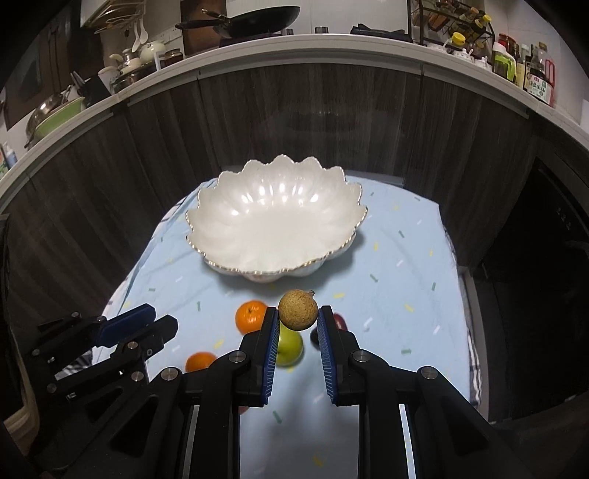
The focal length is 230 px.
The estimated distance from the tan longan at (297, 310) to the spot at pixel (142, 291) is 12.9 in.
Between the tan longan at (297, 310) and the spot at pixel (433, 297), the greater distance from the camera belongs to the spot at pixel (433, 297).
As the crow flies, the spot at pixel (433, 297) to the spot at pixel (204, 349) is 12.4 in.
Along the camera's viewing axis, the spot at pixel (204, 349) is 10.0 in out.
